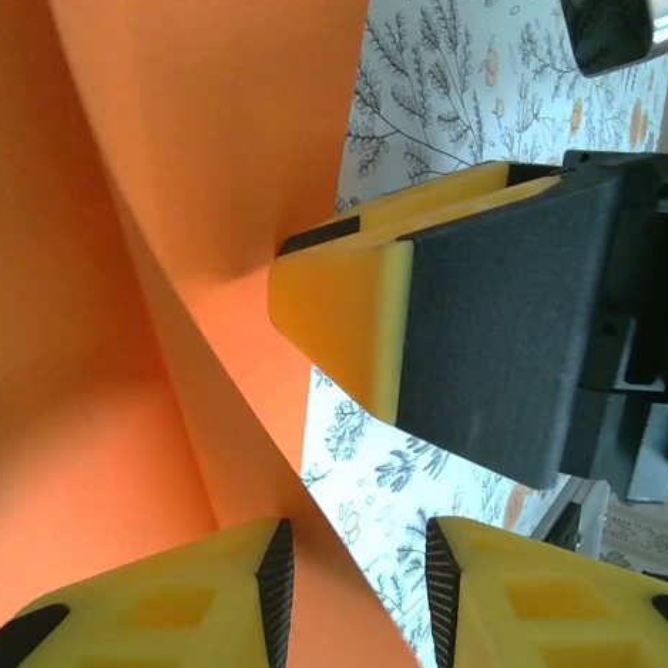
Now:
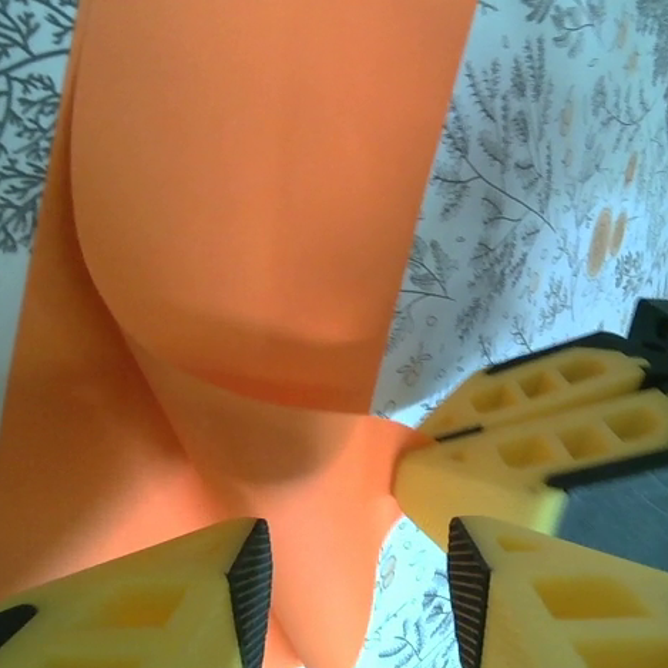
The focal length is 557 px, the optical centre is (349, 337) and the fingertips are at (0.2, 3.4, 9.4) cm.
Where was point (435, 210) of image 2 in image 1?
[351, 166]
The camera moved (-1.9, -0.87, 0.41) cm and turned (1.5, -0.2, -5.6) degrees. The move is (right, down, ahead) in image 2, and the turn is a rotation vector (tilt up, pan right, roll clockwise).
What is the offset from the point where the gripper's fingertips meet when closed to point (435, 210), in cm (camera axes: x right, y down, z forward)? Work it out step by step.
Match in image 1: (351, 166)
Lens distortion: small
With the camera's turn undone = (351, 166) rotated by (-1.5, 0.2, 5.6) degrees = (369, 183)
Shift in x = 369 − 435 = -66 px
Pixels from centre = 369 − 349 = 20 px
Depth = (focal length × move right − pixels from centre × move ahead) ÷ shift = (557 × (-1.9) − 20 × 0.41) ÷ (-66) = (-1058.3 − 8.2) ÷ (-66) = -1066.5 ÷ (-66) = 16.2 cm
Right of the camera = (x − centre x) × depth ÷ focal length = (435 − 349) × 16.2 ÷ 557 = 2.5 cm
Down from the camera = (y − centre y) × depth ÷ focal length = (210 − 337) × 16.2 ÷ 557 = -3.7 cm
From the fingertips = (right, down, depth) − fingertips = (2.5, -3.7, 16.2) − (0.2, 3.4, 9.4) = (2.3, -7.1, 6.8) cm
Between the fingers? no
